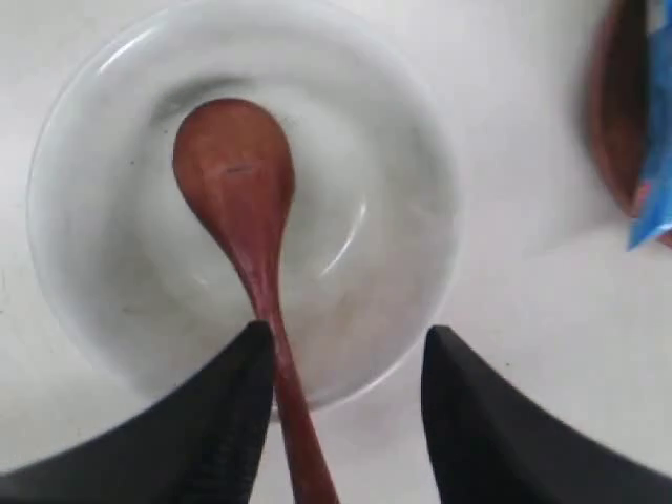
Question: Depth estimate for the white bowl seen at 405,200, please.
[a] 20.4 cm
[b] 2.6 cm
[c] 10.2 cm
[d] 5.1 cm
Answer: a

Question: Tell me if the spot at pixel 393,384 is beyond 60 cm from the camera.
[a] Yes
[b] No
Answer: b

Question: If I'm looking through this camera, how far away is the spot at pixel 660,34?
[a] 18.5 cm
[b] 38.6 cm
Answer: a

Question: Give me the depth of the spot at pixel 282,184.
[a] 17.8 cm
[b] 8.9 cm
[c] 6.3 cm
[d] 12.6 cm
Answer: a

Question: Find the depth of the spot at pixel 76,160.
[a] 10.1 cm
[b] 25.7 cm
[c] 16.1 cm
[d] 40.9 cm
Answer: c

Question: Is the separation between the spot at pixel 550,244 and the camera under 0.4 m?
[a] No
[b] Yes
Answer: b

